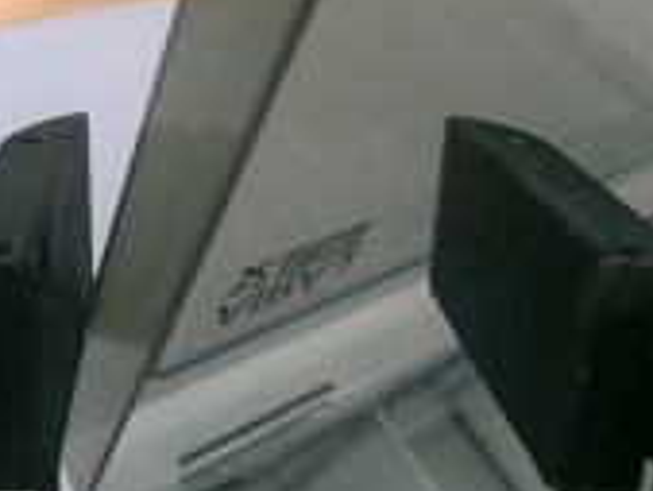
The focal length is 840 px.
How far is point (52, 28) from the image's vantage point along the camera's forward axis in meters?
0.22

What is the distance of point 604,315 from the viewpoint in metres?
0.07

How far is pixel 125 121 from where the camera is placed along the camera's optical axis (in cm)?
21.3

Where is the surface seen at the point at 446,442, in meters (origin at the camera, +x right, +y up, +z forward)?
(0.025, -0.043, 0.197)

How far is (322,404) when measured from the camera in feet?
0.42

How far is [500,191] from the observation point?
0.296ft

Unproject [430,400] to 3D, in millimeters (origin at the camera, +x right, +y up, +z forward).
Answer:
(22, -35, 200)

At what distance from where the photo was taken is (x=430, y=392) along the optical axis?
0.20 m

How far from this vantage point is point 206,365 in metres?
0.12

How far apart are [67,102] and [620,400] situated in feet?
0.55

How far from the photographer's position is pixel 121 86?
21.9 cm

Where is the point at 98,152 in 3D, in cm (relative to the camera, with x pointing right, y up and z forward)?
(-5.7, 2.3, 20.4)

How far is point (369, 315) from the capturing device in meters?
0.15
